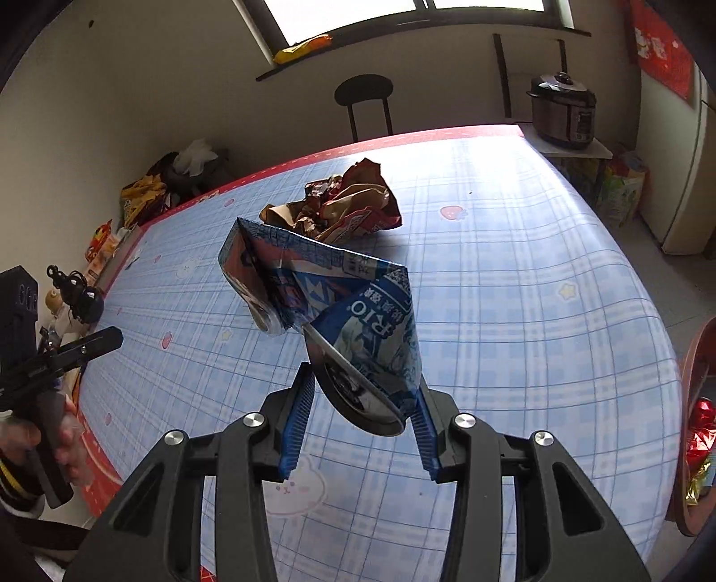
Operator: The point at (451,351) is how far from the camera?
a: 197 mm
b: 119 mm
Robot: a
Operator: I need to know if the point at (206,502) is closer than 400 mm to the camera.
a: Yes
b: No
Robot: a
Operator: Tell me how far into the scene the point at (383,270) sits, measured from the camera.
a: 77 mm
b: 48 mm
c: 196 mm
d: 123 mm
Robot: a
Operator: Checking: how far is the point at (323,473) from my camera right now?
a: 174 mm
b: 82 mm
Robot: a
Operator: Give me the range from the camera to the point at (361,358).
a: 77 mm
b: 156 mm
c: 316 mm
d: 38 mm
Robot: a
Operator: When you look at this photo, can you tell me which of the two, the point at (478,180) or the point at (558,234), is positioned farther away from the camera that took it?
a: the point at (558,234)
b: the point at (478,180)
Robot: b
